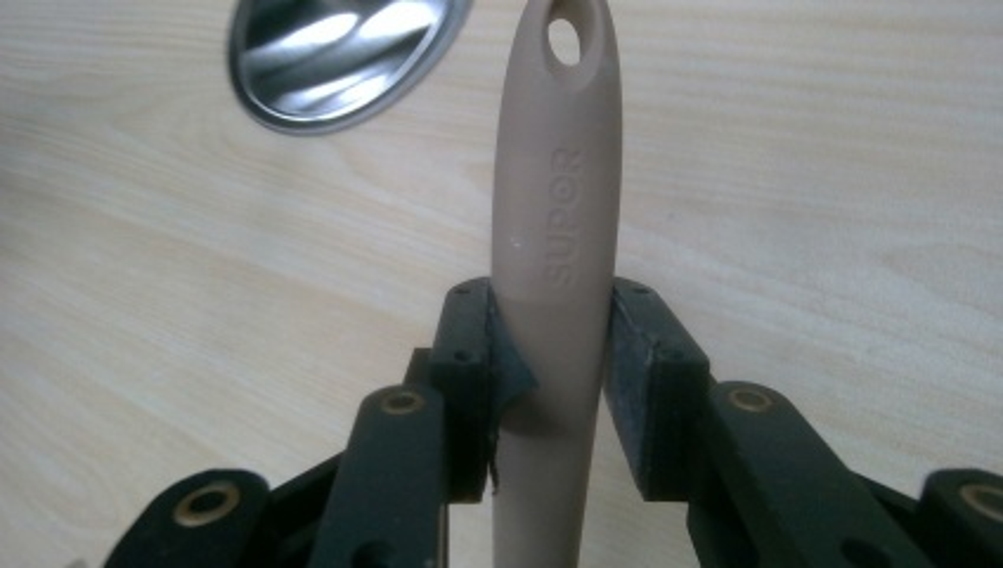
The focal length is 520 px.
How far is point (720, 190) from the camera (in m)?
0.178
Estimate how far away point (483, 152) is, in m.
0.213
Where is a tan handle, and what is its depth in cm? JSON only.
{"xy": [559, 124], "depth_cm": 7.9}
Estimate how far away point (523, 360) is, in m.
0.088
